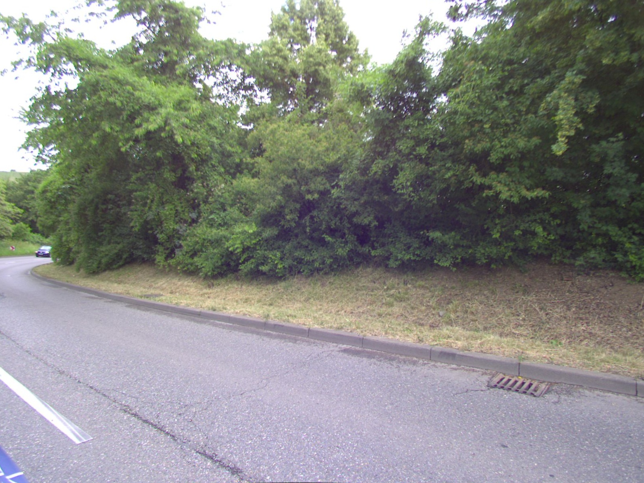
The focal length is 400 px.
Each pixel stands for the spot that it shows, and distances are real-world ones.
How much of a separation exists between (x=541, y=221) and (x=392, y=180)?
282 centimetres

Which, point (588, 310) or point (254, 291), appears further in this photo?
point (254, 291)

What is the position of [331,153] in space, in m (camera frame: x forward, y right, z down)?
(8.86, 0.21, -1.89)

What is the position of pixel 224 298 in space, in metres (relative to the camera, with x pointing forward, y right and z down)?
(10.16, -2.50, 1.42)

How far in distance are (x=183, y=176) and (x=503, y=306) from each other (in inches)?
457

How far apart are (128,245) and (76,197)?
6.23m

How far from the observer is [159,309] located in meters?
9.10

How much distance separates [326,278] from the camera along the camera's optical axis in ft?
30.1

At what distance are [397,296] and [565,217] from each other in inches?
125

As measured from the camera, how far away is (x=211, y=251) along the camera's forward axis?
12.3 metres

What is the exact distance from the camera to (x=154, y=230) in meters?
13.5

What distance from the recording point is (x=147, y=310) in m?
9.21

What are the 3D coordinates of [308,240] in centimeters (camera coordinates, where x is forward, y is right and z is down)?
(979, -34, -3)

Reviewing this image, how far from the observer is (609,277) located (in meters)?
6.25

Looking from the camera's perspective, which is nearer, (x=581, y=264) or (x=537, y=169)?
(x=537, y=169)

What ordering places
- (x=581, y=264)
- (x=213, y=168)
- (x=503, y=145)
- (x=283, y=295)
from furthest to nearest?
(x=213, y=168), (x=283, y=295), (x=581, y=264), (x=503, y=145)

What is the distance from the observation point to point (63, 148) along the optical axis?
1463 cm

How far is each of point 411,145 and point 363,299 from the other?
299 cm

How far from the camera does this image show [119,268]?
58.0 ft

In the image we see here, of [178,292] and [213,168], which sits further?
[213,168]

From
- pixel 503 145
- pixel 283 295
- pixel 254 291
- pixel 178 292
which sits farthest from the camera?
pixel 178 292

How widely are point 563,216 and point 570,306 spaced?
219 centimetres

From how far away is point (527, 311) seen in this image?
20.5 feet
